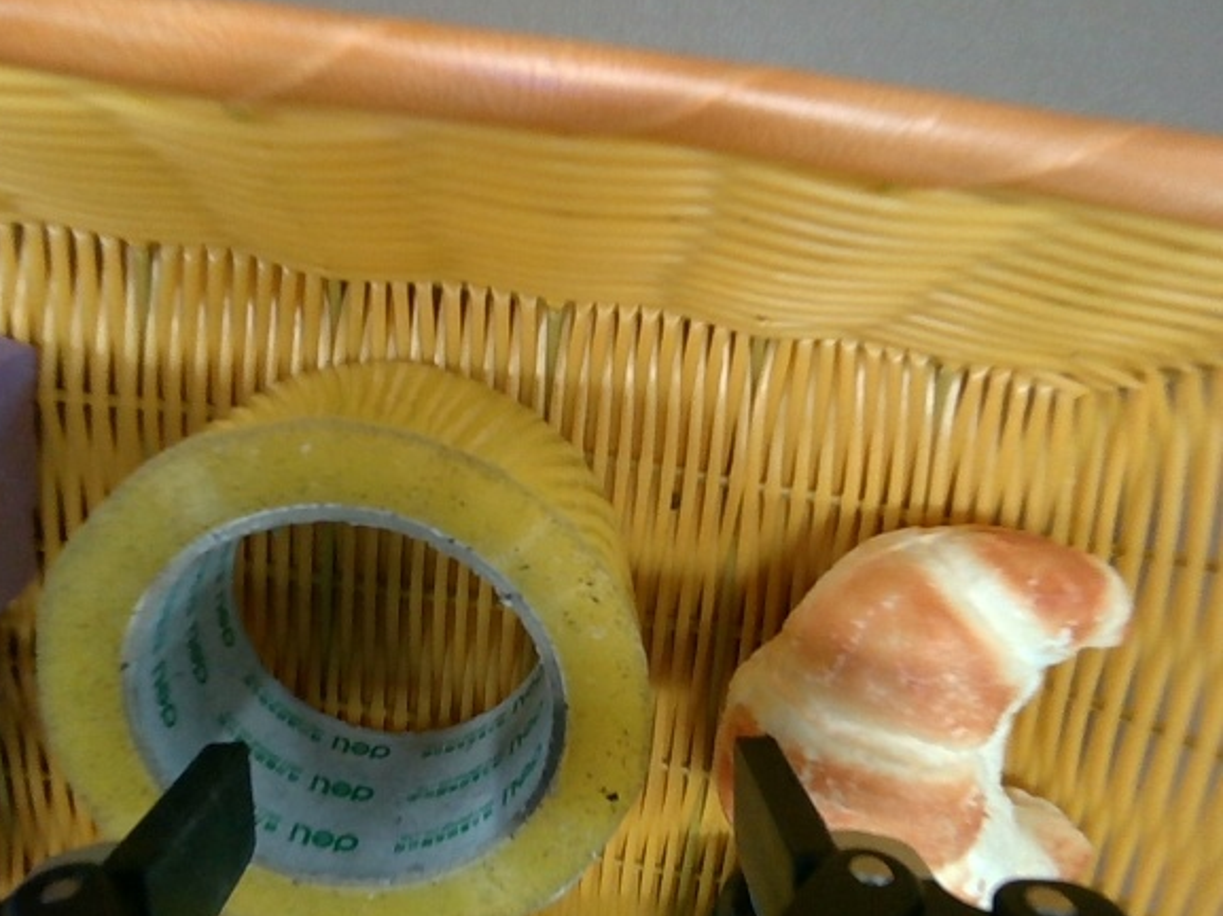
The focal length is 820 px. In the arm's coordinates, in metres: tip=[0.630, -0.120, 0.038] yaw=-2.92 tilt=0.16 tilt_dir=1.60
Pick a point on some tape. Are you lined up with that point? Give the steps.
Tape: at (420, 840)
Spot straight below the gripper: (507, 661)
Error right in the picture ≈ -0.017 m
Error up in the picture ≈ -0.024 m
Picture right, in the arm's axes = (cos(yaw), sin(yaw)) = (cos(-2.92), sin(-2.92)) = (-0.976, -0.220)
Picture up, in the arm's axes = (-sin(yaw), cos(yaw)) = (0.220, -0.976)
Move = error right × picture right + error up × picture up = -0.017 × (-0.976, -0.220) + (-0.024) × (0.220, -0.976) = (0.011, 0.027) m
New position = tip + move = (0.630, -0.120) + (0.011, 0.027) = (0.641, -0.093) m
Distance to move = √(0.011² + 0.027²) = 0.029 m
Lined up (within 0.02 m)? 0.029 ≥ 0.02, so no
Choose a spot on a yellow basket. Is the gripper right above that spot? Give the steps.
Yellow basket: at (821, 312)
Spot straight below the gripper: (507, 661)
Error right in the picture ≈ 0.063 m
Error up in the picture ≈ 0.085 m
Picture right, in the arm's axes = (cos(yaw), sin(yaw)) = (cos(-2.92), sin(-2.92)) = (-0.976, -0.220)
Picture up, in the arm's axes = (-sin(yaw), cos(yaw)) = (0.220, -0.976)
Move = error right × picture right + error up × picture up = 0.063 × (-0.976, -0.220) + 0.085 × (0.220, -0.976) = (-0.043, -0.097) m
New position = tip + move = (0.630, -0.120) + (-0.043, -0.097) = (0.587, -0.217) m
Distance to move = √((-0.043)² + (-0.097)²) = 0.106 m
Lined up (within 0.02 m)? 0.106 ≥ 0.02, so no
